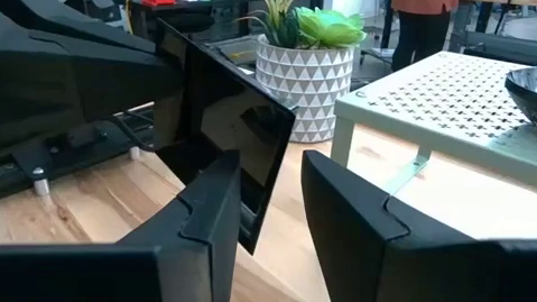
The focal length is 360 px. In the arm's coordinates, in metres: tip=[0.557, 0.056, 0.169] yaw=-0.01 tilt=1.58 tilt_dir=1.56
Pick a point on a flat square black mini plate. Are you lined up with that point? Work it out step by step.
Flat square black mini plate: pixel (225, 128)
Spot straight below the gripper: (274, 162)
Gap right in the picture ≈ -0.015 m
Gap up in the picture ≈ 0.010 m
Picture right, in the arm's axes = (cos(yaw), sin(yaw)) = (cos(-0.01), sin(-0.01)) = (1.000, -0.010)
Picture up, in the arm's axes = (-sin(yaw), cos(yaw)) = (0.010, 1.000)
Move = gap right × picture right + gap up × picture up = -0.015 × (1.000, -0.010) + 0.010 × (0.010, 1.000) = (-0.015, 0.010) m
Goal = tip + move = (0.557, 0.056) + (-0.015, 0.010) = (0.542, 0.066) m
Distance to move = √((-0.015)² + 0.010²) = 0.018 m
Lined up (within 0.02 m)? 0.018 < 0.02, so yes
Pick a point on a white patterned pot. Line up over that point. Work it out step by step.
White patterned pot: pixel (307, 67)
Spot straight below the gripper: (274, 162)
Gap right in the picture ≈ 0.069 m
Gap up in the picture ≈ 0.333 m
Picture right, in the arm's axes = (cos(yaw), sin(yaw)) = (cos(-0.01), sin(-0.01)) = (1.000, -0.010)
Picture up, in the arm's axes = (-sin(yaw), cos(yaw)) = (0.010, 1.000)
Move = gap right × picture right + gap up × picture up = 0.069 × (1.000, -0.010) + 0.333 × (0.010, 1.000) = (0.072, 0.332) m
Goal = tip + move = (0.557, 0.056) + (0.072, 0.332) = (0.629, 0.388) m
Distance to move = √(0.072² + 0.332²) = 0.340 m
Lined up to begin with (within 0.02 m)? 0.340 ≥ 0.02, so no
